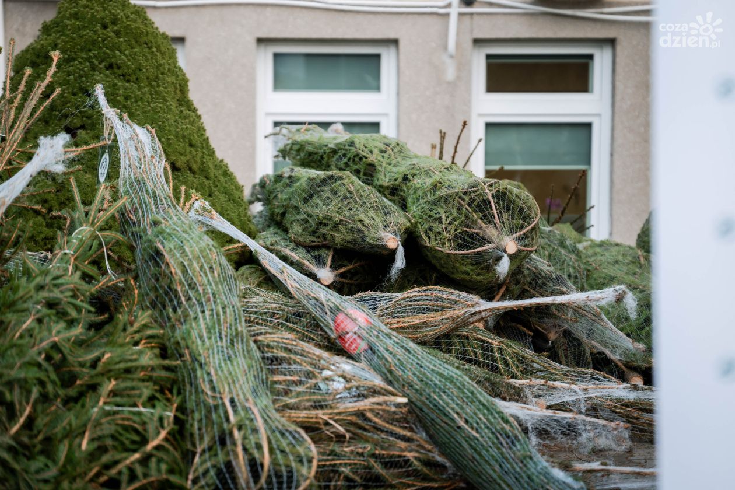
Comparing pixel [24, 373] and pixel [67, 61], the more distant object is pixel [67, 61].
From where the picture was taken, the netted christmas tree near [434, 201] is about 3.8 metres away.
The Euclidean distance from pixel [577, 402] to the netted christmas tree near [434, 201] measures 0.9 metres.
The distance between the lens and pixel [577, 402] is 3.5 metres.
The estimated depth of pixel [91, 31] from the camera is 4.2 metres.
